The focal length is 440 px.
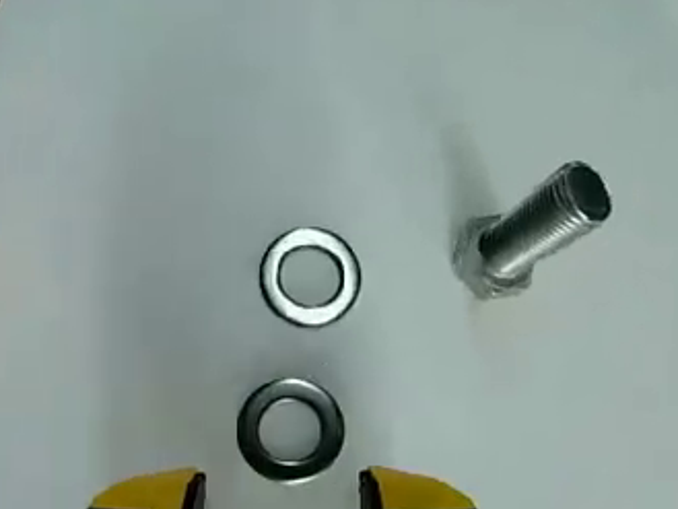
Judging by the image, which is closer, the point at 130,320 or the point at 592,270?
the point at 130,320

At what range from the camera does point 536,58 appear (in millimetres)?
207

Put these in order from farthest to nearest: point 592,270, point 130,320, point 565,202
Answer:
point 592,270
point 130,320
point 565,202

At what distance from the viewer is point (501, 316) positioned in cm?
15.9

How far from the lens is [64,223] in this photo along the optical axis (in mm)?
149

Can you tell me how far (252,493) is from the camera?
12.9 cm

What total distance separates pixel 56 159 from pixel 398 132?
0.15 m

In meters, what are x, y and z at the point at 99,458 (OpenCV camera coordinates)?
(-0.082, 0.073, 0.125)

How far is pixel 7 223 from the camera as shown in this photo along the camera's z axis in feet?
0.48

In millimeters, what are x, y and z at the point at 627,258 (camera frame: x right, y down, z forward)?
(140, -1, 176)

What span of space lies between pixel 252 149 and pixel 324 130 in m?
0.03

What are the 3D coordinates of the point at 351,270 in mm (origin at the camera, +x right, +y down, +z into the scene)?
(4, 6, 155)

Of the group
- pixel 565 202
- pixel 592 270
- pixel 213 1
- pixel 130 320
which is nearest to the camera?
pixel 565 202

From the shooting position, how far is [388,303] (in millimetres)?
154

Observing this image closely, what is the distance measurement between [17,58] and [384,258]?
0.22 m

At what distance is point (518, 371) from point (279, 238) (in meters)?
0.10

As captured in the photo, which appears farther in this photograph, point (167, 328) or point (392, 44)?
point (392, 44)

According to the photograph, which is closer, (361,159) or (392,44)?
(361,159)

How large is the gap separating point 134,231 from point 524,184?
16.2 centimetres

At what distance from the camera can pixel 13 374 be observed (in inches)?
5.04

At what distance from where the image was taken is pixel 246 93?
6.91 inches

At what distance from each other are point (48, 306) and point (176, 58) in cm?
12.5

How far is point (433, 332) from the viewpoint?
0.15m
